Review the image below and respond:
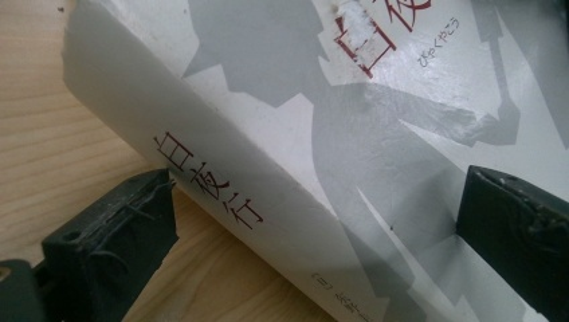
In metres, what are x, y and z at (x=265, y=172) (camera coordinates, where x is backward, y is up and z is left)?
(-0.074, -0.003, 0.005)

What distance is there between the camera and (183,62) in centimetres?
6.8

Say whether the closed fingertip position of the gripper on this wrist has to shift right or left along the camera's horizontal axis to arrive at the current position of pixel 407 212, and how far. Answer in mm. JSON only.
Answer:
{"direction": "right", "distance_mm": 25}

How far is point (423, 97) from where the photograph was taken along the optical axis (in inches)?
3.81

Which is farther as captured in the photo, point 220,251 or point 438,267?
point 220,251

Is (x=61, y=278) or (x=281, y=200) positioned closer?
(x=61, y=278)

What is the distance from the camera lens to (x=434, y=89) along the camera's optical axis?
10.0cm

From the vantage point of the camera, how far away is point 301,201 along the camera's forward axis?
0.075m

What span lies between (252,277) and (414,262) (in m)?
0.074

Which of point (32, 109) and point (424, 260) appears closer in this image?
point (424, 260)

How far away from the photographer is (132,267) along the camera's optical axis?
0.218ft

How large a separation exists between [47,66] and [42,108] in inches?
1.41

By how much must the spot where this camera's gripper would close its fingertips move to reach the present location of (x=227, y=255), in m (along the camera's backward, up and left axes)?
(-0.017, -0.035, 0.035)

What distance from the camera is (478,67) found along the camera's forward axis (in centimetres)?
11.7

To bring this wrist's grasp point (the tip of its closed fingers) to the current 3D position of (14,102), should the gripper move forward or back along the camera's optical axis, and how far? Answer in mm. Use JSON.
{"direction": "forward", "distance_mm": 23}

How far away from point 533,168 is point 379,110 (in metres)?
0.082

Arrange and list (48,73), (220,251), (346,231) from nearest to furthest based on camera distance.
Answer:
(346,231) < (220,251) < (48,73)

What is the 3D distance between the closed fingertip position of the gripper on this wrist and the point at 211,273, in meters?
0.058

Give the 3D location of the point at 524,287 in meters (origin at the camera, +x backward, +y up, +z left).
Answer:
(-0.068, -0.030, -0.056)

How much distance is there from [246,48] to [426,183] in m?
0.065

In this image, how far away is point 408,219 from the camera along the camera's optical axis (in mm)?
82

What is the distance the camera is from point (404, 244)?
8.0 centimetres

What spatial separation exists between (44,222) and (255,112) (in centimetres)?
9.7

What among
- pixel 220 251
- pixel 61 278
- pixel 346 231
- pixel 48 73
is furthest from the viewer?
pixel 48 73

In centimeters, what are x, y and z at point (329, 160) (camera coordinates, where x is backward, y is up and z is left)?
(-7.7, 0.0, -1.2)

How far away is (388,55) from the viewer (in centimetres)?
9.4

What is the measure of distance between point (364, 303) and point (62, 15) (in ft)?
0.834
